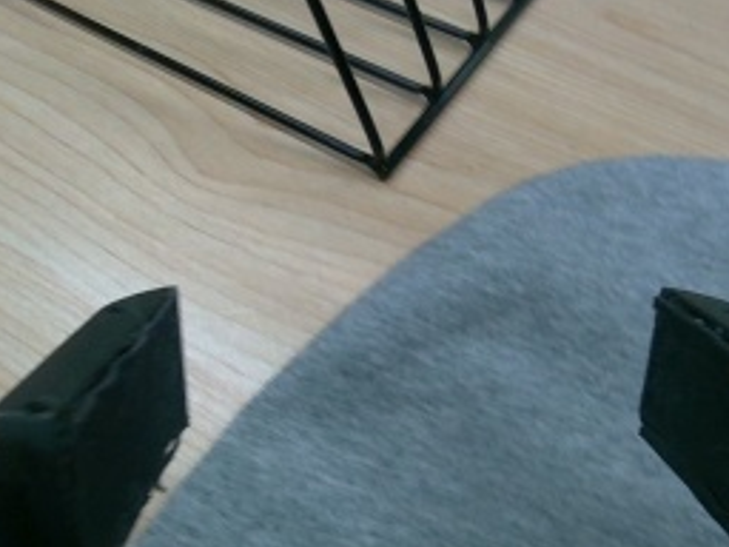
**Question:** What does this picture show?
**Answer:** It shows a piece of fabric and part of a wire rack on a wood-grain surface, with gripper fingers at the lower edges.

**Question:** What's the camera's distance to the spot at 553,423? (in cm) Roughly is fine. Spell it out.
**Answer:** Fourteen centimetres

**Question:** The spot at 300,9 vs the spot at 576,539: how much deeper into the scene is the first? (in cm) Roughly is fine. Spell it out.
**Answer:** Nine centimetres

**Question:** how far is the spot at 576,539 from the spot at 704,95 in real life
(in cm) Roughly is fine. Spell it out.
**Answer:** Fifteen centimetres

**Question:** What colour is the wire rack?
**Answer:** The wire rack is black.

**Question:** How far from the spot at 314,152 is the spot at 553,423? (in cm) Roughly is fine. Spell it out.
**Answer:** Ten centimetres

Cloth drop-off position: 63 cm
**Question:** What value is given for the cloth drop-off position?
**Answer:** The cloth drop-off position is given as 63 cm.

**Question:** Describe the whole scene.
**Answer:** A soft piece of cloth with a curved edge lies on a wood-grain surface, filling much of the lower right. The corner of a wire frame is visible at the top, and two gripper fingers reach in from the lower left and right sides.

